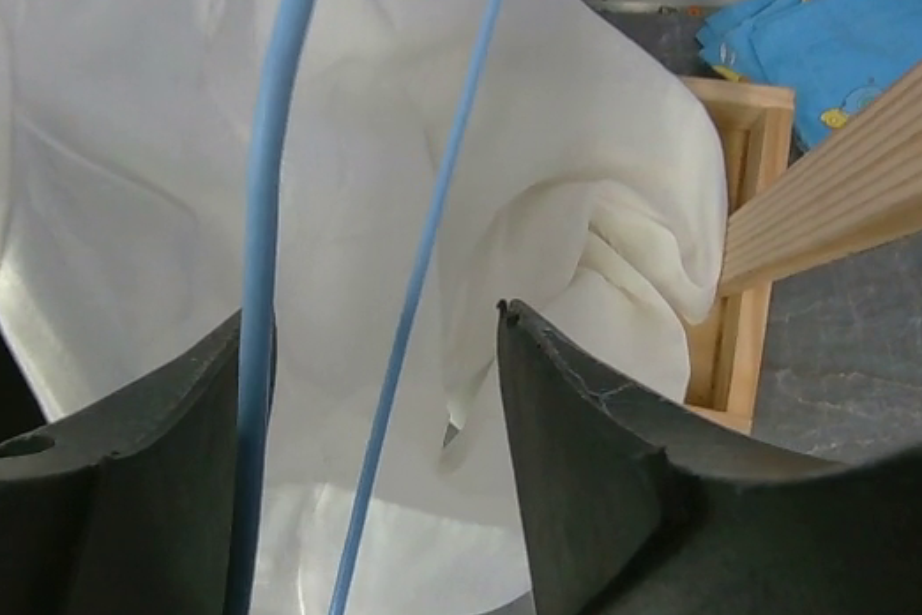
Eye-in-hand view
Compute the distance from the fingertips to the hanging white garment @ <94, 119>. Give it in cm.
Answer: 9.7 cm
